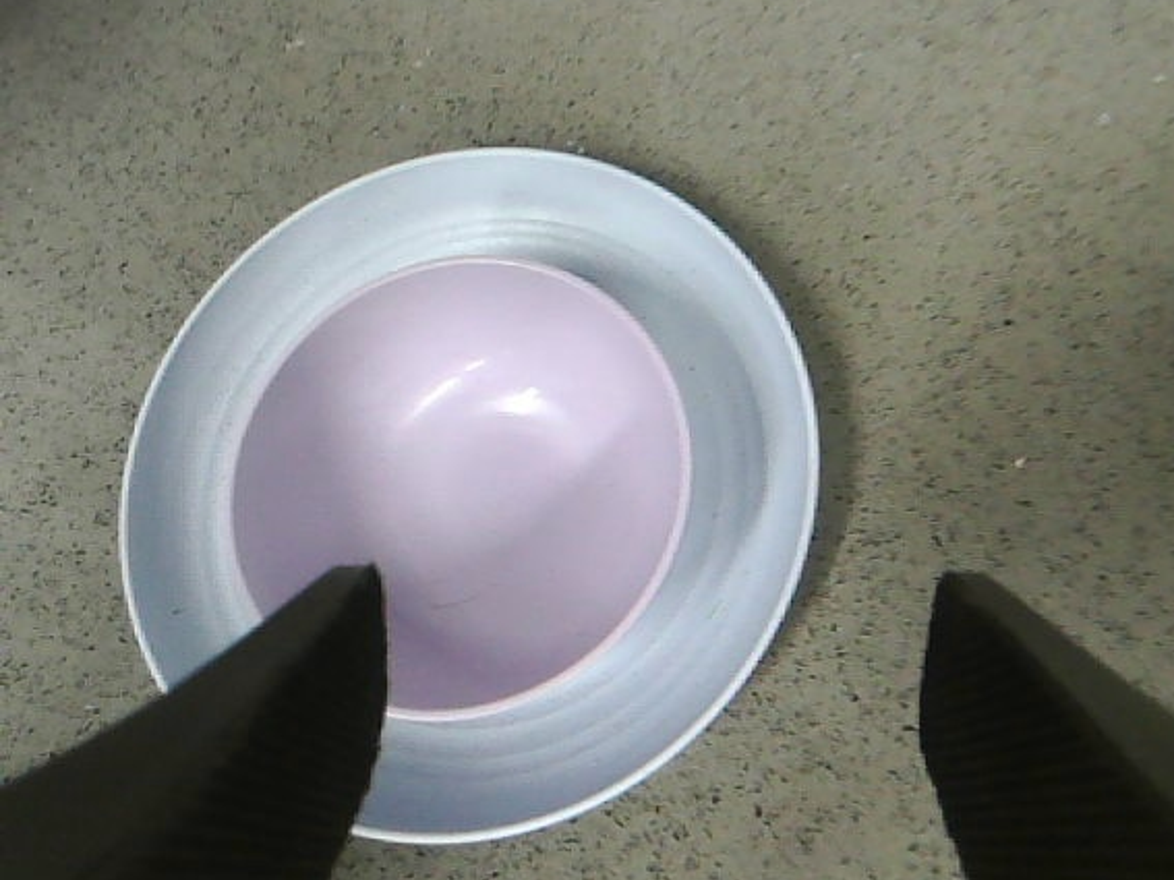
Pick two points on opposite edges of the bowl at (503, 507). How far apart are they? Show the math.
Real size ≈ 13.2 cm
Edge pixels: (297, 346), (636, 612)
Size in the image = √((636 − 297)² + (612 − 346)²) = 431 px
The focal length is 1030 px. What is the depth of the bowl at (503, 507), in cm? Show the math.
Depth = focal length × real size ÷ size in the image = 1030 × 13.2 ÷ 431 = 31.5 cm
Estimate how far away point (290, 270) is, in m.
0.369
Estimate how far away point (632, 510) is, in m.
0.327
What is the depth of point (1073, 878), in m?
0.085
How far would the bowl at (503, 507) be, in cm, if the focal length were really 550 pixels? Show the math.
Depth = focal length × real size ÷ size in the image = 550 × 13.2 ÷ 431 = 16.8 cm
